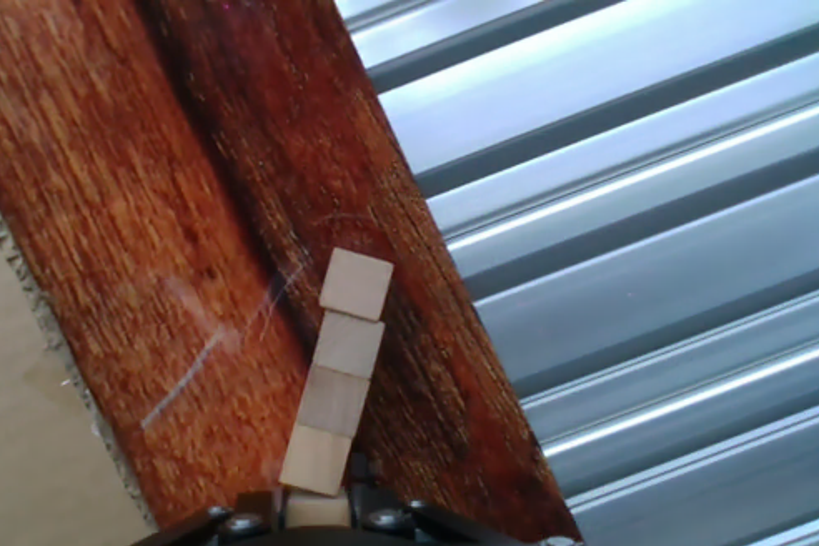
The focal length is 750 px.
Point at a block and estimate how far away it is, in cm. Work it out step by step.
Position in the image: (360, 273)
Edge pixels: (347, 314), (364, 255)
Size in pixels = sqrt((364 - 347)^2 + (314 - 255)^2) = 61 px
Real size ≈ 2.0 cm
Distance from the camera = focal length * real size / size in pixels = 750 * 2.0 / 61 = 24.6 cm
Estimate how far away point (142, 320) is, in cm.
26.1
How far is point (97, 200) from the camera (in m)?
0.26
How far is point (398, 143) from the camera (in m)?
0.26
